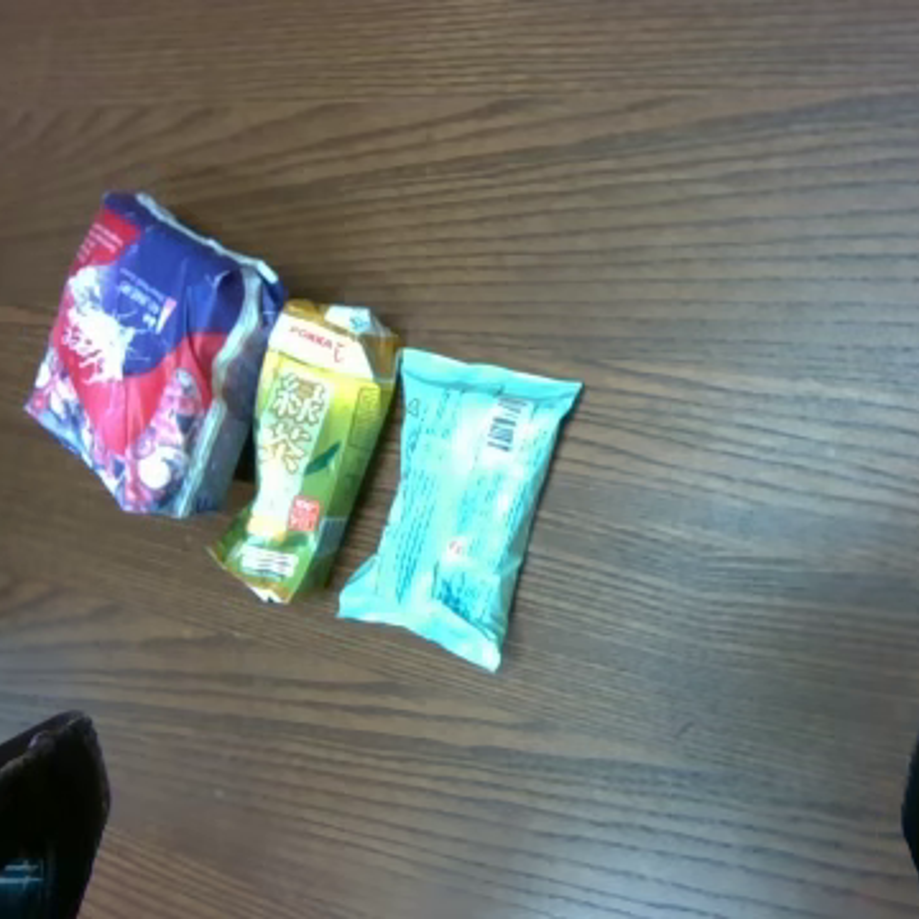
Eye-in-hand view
in the photo, which way should the gripper shift sideways to get out of the way of the packet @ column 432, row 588?
=> right
Camera directions only: what left/right, up/down and forward/back move takes the barcode @ column 511, row 407 to the packet @ column 432, row 588? No need to be exact.
=> left: 35 millimeters, down: 81 millimeters, forward: 5 millimeters
